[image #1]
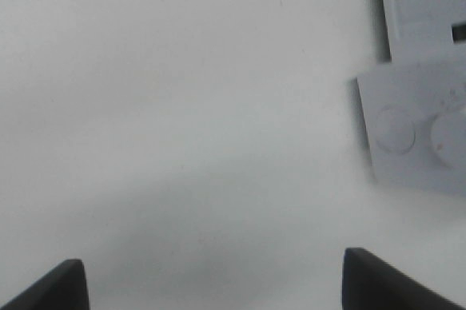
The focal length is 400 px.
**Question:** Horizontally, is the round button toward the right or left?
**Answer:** right

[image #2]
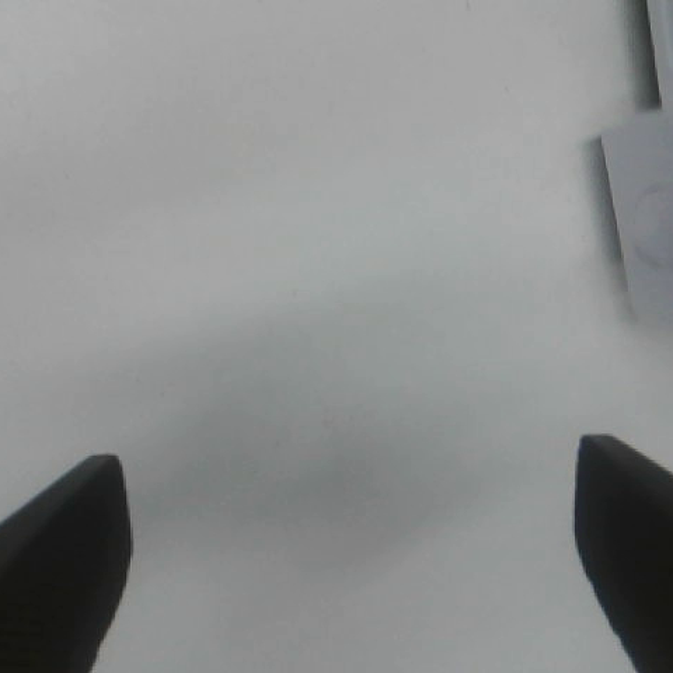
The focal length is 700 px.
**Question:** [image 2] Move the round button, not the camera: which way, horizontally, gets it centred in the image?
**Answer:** left

